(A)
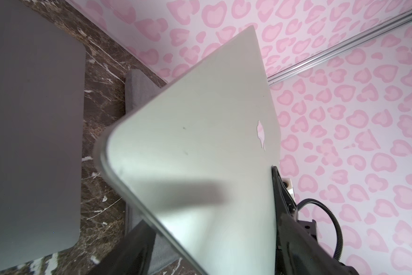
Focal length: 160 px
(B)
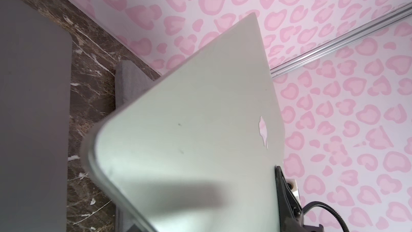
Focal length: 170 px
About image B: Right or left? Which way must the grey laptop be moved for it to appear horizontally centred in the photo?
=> Right.
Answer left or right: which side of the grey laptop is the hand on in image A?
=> Right.
